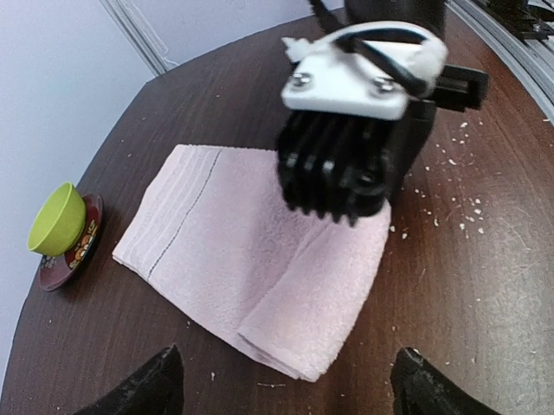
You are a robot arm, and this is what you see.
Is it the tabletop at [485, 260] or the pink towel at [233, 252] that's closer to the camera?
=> the tabletop
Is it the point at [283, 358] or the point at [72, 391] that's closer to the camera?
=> the point at [283, 358]
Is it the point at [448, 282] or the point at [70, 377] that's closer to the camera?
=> the point at [448, 282]
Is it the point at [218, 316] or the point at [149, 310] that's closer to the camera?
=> the point at [218, 316]
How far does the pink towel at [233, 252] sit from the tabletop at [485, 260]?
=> roughly 177 mm
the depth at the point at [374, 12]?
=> roughly 109 mm
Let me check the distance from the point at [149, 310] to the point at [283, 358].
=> roughly 159 mm
